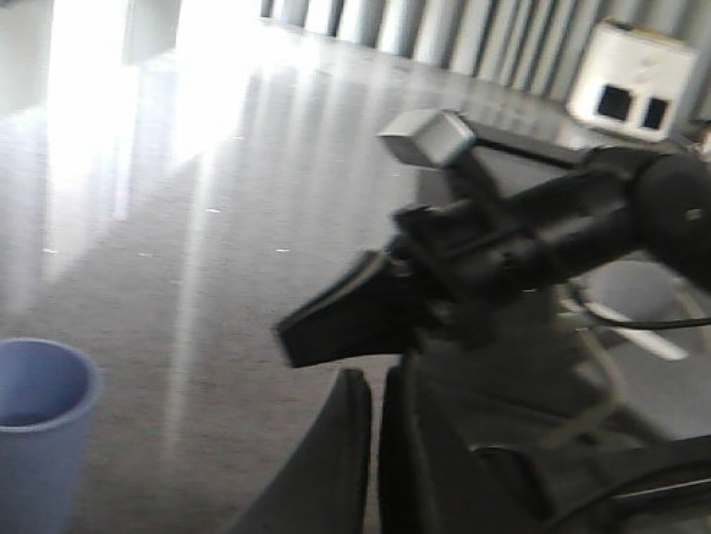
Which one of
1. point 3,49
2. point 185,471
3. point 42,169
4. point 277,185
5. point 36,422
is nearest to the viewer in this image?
point 36,422

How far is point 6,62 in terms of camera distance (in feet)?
5.319

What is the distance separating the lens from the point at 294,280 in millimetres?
817

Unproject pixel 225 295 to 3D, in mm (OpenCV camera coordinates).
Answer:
(-136, 29, 756)

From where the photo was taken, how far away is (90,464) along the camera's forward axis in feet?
1.724

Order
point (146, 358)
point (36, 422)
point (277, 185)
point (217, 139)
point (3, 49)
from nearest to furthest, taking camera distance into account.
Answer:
1. point (36, 422)
2. point (146, 358)
3. point (277, 185)
4. point (217, 139)
5. point (3, 49)

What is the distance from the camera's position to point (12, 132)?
0.994 m

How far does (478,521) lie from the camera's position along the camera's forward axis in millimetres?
74

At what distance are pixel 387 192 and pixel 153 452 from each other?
0.690 meters

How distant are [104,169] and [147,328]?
366 mm

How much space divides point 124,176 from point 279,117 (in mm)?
484

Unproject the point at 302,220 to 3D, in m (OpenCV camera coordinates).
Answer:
(-0.073, -0.064, 0.971)

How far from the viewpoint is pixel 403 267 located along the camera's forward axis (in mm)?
383

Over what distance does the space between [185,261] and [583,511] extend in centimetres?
48.3

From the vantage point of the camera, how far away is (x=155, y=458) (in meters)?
0.544

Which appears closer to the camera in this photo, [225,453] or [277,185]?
[225,453]

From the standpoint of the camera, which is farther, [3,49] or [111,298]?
[3,49]

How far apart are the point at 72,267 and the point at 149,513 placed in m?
0.321

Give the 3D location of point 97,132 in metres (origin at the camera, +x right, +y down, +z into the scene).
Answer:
(-0.386, -0.203, 1.073)

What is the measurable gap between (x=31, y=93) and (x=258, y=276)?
1.144m

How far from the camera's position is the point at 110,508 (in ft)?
1.627

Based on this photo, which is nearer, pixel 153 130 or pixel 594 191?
pixel 594 191

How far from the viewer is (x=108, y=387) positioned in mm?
597
